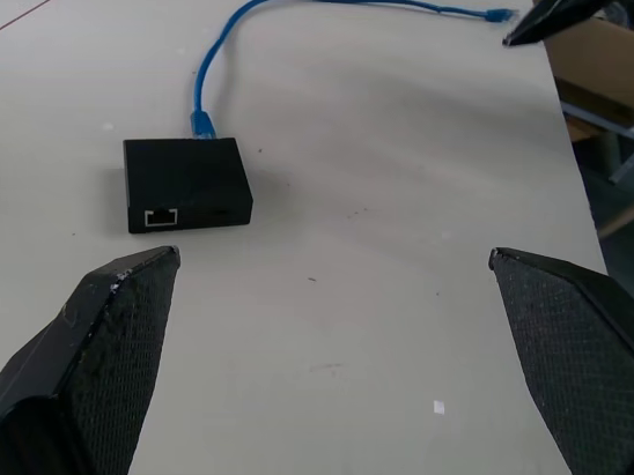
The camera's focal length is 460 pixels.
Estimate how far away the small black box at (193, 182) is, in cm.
20.3
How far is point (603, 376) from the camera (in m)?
0.064
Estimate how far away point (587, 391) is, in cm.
6.8
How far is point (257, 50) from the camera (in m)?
0.308
